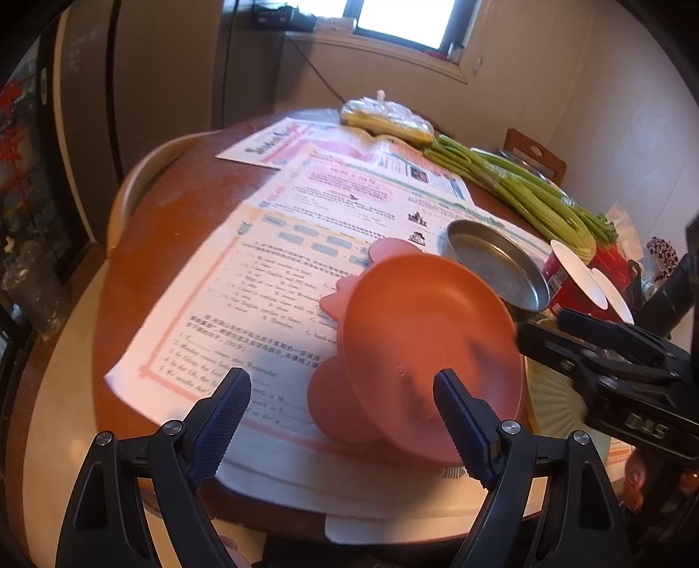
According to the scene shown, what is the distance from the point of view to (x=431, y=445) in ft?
0.398

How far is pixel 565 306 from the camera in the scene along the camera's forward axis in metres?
0.225

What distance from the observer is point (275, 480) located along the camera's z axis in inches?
4.29

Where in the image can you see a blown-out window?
[400,19]

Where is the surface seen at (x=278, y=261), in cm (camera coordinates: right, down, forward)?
(-5.1, -2.8, 20.2)

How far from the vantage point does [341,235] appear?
23.8 centimetres

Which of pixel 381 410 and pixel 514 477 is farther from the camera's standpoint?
pixel 381 410

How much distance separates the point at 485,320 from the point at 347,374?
12.5 cm

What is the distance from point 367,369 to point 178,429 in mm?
105

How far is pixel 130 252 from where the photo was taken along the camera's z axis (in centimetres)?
17.5

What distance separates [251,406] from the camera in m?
0.131

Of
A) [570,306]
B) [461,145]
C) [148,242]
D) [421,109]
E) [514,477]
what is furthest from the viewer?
[421,109]

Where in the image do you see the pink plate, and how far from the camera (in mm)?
[419,344], 174 mm

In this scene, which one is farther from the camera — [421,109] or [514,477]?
[421,109]

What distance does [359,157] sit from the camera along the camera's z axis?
0.373 m

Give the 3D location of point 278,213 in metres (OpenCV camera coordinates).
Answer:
(-0.061, -0.078, 0.236)

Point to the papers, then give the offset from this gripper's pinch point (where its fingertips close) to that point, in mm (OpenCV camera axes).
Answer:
[305, 227], offset (-35, -96, 101)

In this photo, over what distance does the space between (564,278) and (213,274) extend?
332mm

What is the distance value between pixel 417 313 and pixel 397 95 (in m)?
1.352

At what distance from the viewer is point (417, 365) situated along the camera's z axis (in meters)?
0.164
